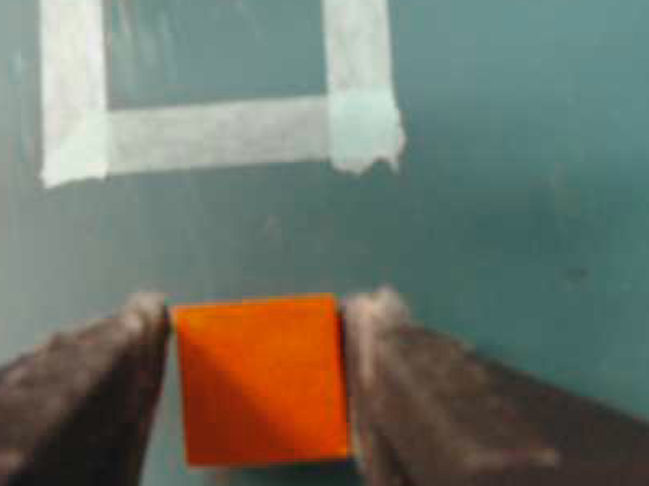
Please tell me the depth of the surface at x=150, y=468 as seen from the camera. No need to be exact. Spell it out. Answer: eighteen centimetres
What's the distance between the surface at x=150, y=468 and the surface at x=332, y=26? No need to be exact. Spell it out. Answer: eight centimetres
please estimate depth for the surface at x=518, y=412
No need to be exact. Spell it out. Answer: ten centimetres
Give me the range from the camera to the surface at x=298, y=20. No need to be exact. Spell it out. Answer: nineteen centimetres
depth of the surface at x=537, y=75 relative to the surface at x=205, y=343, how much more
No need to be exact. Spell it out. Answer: three centimetres
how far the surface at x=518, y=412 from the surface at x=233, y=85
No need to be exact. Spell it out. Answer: eleven centimetres
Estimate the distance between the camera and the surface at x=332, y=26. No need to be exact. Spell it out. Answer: nineteen centimetres
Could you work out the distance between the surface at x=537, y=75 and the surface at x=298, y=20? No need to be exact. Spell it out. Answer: four centimetres
